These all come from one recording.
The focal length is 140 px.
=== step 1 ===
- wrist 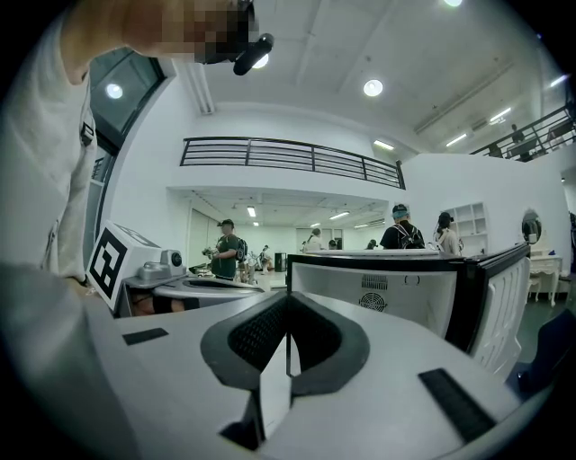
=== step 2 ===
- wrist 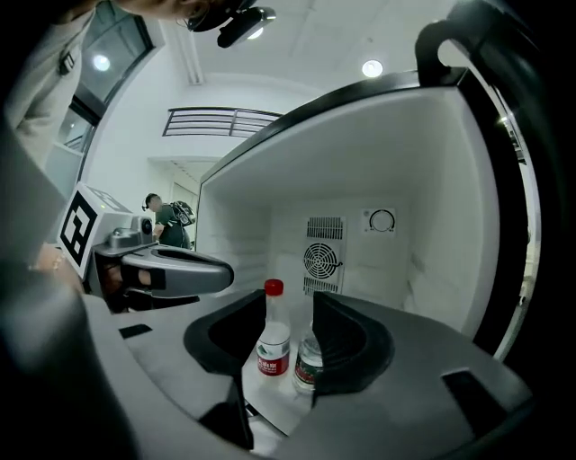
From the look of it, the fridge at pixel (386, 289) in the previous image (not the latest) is 0.36m from the camera.
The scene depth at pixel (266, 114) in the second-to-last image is 3.07m.
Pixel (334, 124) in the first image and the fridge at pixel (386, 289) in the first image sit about 4.57m from each other.
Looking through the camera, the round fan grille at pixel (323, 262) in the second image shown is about 0.28m away.
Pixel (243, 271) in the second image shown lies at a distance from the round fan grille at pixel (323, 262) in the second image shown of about 0.20m.
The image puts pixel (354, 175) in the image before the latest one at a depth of 3.19m.
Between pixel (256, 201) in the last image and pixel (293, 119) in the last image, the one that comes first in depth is pixel (293, 119) in the last image.
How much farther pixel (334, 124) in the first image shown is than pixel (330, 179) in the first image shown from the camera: 0.61m.
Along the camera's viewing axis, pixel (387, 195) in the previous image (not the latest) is 3.09m out.
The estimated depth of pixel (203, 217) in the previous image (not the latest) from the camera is 4.56m.
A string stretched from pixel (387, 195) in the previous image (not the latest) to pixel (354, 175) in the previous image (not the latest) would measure 1.04m.
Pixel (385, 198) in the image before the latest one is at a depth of 3.06m.
